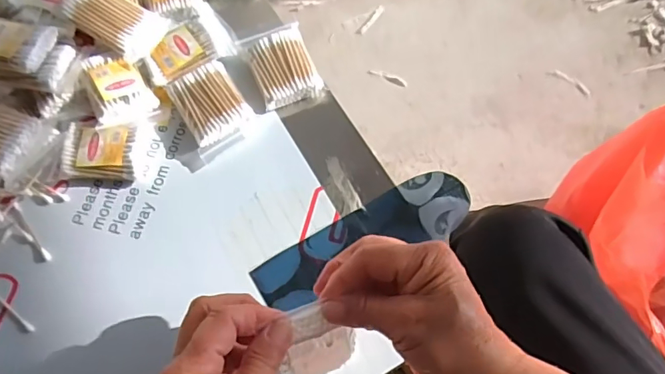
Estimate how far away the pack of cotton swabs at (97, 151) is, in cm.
46.0
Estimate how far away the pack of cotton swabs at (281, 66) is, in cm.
48.5
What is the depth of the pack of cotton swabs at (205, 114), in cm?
47.0
